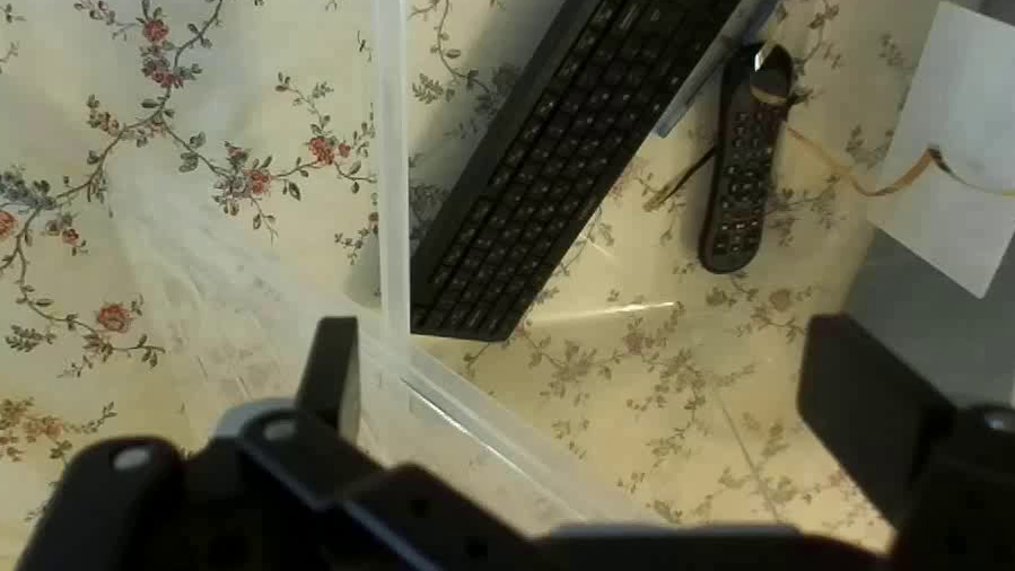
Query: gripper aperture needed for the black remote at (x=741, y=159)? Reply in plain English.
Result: Edge to edge, the black remote at (x=741, y=159) spans 0.050 m.
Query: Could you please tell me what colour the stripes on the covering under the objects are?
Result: It has a floral pattern, not stripes.
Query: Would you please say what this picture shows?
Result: It shows a black keyboard and a black remote control on a floral-patterned surface, with clear plastic walls and dark gripper parts in view.
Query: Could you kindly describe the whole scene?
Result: A black keyboard and a black remote control lie on a cream surface with a floral pattern, beside translucent plastic walls. A thin tan ribbon-like strip runs from near the remote across a white sheet on the right. Blurry dark gripper parts fill the bottom of the view.
